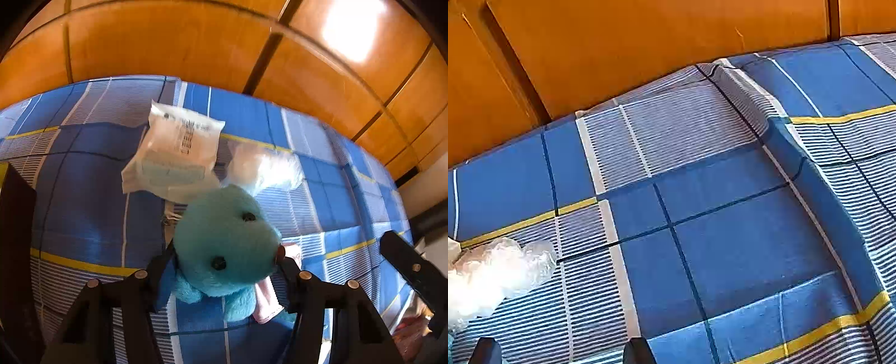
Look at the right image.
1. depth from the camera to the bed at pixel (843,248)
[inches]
It's 8.4 inches away.
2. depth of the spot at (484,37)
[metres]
Around 0.317 metres.
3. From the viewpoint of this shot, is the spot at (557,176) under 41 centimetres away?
yep
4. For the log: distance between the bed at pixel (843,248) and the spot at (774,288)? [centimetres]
It comes to 5.2 centimetres.
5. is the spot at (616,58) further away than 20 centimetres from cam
yep
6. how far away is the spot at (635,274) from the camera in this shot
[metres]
Looks like 0.231 metres.
